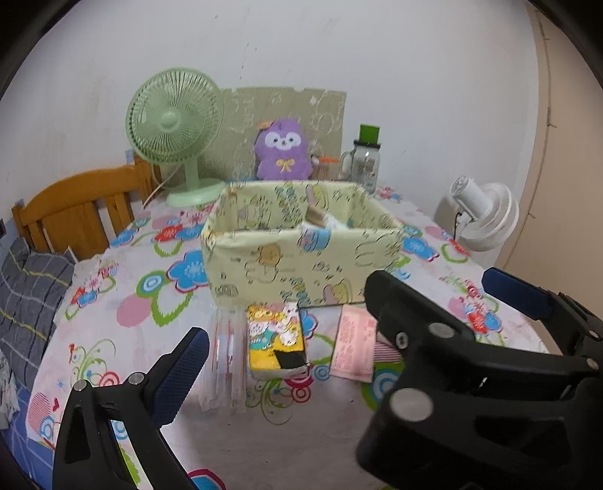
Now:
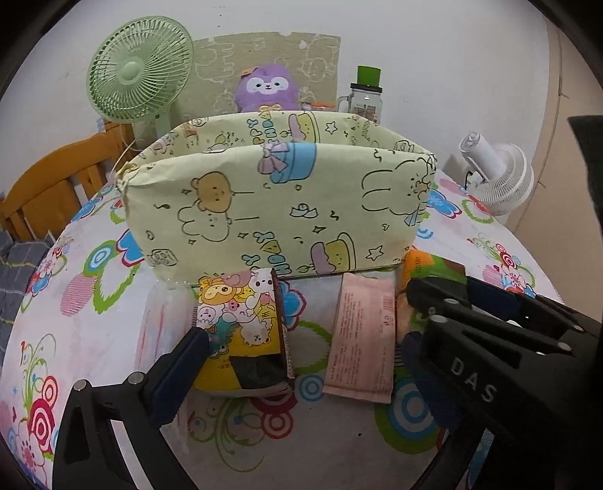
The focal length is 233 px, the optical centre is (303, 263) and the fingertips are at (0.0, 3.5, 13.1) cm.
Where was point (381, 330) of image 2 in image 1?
[365, 339]
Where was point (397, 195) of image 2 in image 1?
[378, 255]
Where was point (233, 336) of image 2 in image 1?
[275, 339]
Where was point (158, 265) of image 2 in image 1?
[221, 295]
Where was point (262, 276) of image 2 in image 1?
[291, 306]
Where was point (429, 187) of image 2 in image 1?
[401, 247]
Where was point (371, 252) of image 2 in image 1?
[362, 290]
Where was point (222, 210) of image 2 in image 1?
[273, 265]
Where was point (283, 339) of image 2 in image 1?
[304, 343]
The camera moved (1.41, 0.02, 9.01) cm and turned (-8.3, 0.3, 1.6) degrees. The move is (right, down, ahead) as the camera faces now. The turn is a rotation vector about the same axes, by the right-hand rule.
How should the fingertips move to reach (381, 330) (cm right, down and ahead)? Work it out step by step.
Match in image 1: (365, 339)
Lens distortion: too large to triangulate
Depth by eye: about 13.2 cm
Right of the camera: about 4.7 cm
Down from the camera: about 4.1 cm
From the fingertips = (right, down, depth) - fingertips = (4.7, 4.1, 13.2) - (0.0, 3.5, 13.1) = (4.7, 0.6, 0.1) cm
If I closed now, would that point be between the fingertips? maybe
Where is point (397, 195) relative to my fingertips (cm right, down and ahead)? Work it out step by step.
Match in image 1: (378, 255)
Lens distortion: too large to triangulate
Depth by eye: about 12.8 cm
Right of the camera: about 5.7 cm
Down from the camera: about -4.1 cm
From the fingertips = (right, down, depth) - fingertips = (5.7, -4.1, 12.8) - (0.0, 3.5, 13.1) = (5.7, -7.6, -0.3) cm
If I closed now, would that point be between the fingertips? no
